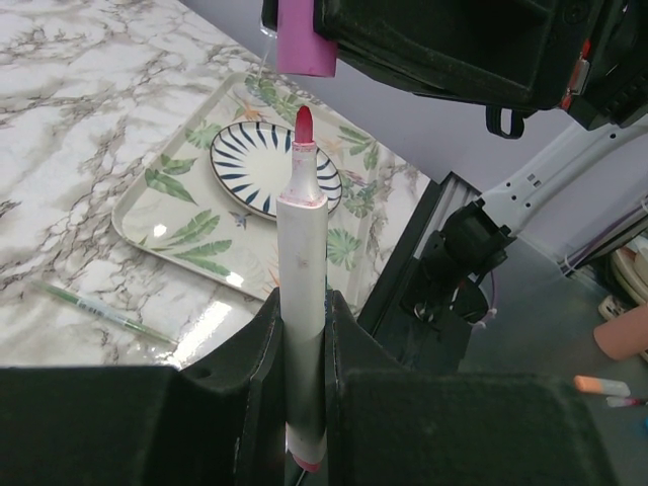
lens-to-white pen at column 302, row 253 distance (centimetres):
9.5
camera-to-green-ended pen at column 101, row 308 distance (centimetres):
38.4
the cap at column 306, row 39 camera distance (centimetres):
7.5
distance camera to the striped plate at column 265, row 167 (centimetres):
58.9
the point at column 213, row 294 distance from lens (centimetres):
44.6
